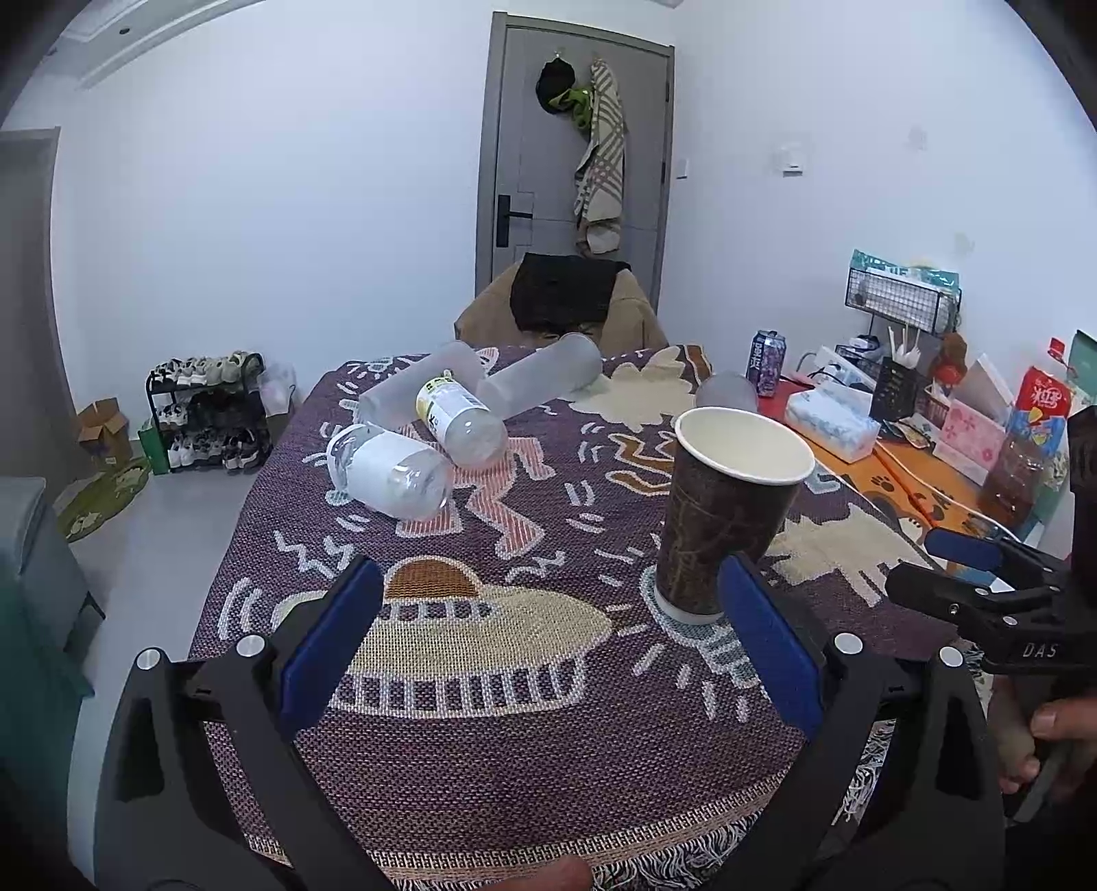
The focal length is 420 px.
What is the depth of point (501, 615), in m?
0.27
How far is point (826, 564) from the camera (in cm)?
31.6
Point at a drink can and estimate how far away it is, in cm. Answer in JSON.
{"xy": [767, 347], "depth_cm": 66.4}
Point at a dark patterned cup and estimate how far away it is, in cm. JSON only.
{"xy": [714, 515], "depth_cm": 21.7}
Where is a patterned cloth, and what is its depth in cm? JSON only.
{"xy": [520, 713], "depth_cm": 20.7}
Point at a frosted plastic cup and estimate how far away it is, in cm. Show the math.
Location: (565, 366)
Opposite edges: (528, 355), (552, 399)
Apparent span = √((552 - 528)² + (399 - 355)²) = 50 px
Real span ≈ 7.1 cm
Distance from the camera = focal length · real span / apparent span = 420 · 7.1 / 50 = 59.6 cm
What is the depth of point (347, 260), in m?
1.58
